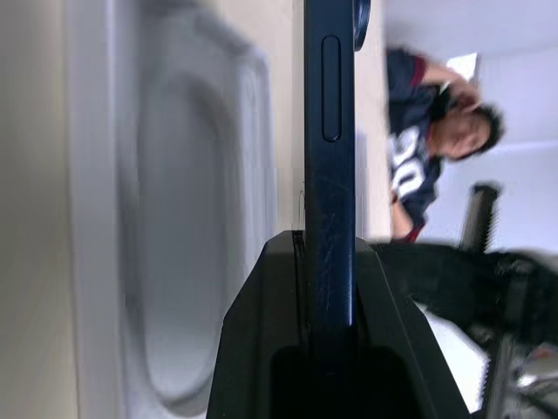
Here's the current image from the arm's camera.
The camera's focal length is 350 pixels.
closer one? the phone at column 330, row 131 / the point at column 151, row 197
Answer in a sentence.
The phone at column 330, row 131 and the point at column 151, row 197 differ in depth, and the closer of them is the phone at column 330, row 131.
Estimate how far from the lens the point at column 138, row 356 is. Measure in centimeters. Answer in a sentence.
The estimated depth of the point at column 138, row 356 from the camera is 11.9 centimeters.
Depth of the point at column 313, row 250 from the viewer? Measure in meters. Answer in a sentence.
Looking through the camera, the point at column 313, row 250 is about 0.061 meters away.
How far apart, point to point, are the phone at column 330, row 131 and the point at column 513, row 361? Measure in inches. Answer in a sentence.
The segment joining the phone at column 330, row 131 and the point at column 513, row 361 has a length of 6.3 inches.
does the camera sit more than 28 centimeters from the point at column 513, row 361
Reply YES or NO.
NO.
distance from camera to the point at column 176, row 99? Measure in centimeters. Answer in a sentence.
The distance between the lens and the point at column 176, row 99 is 14.5 centimeters.
